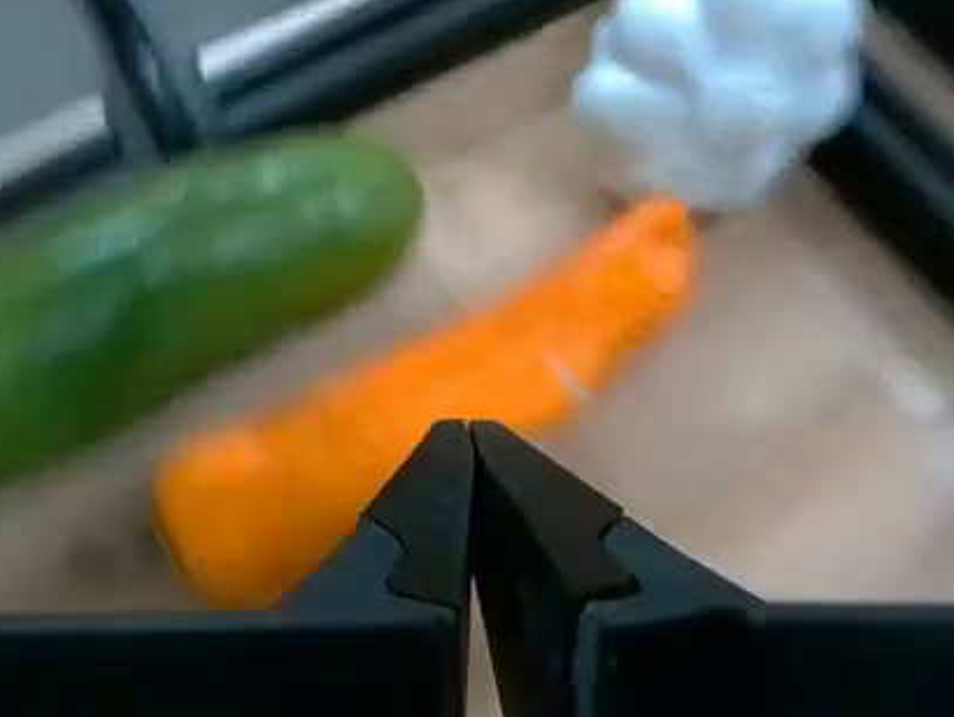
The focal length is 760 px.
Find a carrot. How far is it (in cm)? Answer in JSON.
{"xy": [266, 485], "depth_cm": 12.7}
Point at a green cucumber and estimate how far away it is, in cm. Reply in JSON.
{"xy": [50, 336], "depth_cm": 14.0}
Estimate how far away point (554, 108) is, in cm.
20.4
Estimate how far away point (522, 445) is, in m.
0.096
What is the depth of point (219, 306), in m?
0.150
